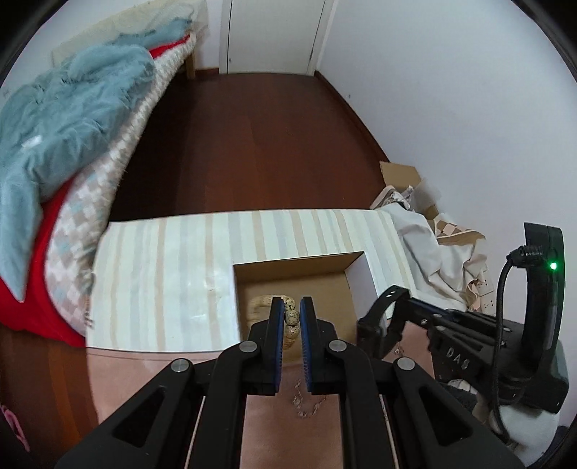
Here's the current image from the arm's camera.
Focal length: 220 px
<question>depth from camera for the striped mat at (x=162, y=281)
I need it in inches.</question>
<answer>The camera is 11.4 in from the striped mat at (x=162, y=281).</answer>
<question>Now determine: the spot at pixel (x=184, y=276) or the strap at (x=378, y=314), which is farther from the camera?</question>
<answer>The spot at pixel (x=184, y=276) is deeper.</answer>
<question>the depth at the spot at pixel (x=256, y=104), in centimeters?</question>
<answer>Approximately 133.0 cm.</answer>
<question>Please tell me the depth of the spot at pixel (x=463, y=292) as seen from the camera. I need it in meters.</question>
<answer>Maybe 0.633 m.</answer>
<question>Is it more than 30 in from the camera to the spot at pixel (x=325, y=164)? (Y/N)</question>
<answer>Y</answer>
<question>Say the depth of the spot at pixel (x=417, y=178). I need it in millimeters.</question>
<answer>Roughly 869 mm.</answer>
